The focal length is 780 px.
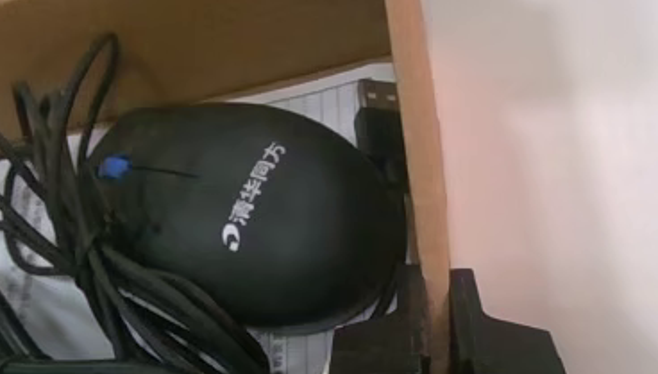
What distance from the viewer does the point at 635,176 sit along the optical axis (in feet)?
0.606

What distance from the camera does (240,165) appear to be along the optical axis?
0.625ft

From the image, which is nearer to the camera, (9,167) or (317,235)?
(317,235)

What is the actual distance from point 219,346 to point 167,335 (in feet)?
0.048

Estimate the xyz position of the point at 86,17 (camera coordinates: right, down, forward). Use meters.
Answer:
(-0.066, -0.046, 0.230)

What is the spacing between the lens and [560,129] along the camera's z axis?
0.199 metres

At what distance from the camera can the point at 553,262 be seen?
7.39 inches

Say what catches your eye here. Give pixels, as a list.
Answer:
- box (430, 119)

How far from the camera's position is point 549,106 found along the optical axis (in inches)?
8.01

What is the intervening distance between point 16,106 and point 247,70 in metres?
0.071

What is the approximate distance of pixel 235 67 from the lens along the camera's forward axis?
0.247m

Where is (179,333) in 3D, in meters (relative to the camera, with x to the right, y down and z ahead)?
(-0.036, 0.035, 0.188)

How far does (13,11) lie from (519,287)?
0.512ft

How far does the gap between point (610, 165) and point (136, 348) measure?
0.125m

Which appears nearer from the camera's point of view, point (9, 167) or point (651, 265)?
point (651, 265)

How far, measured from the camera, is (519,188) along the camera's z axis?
0.654ft

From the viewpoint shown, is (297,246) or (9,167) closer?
(297,246)

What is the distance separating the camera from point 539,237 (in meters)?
0.192
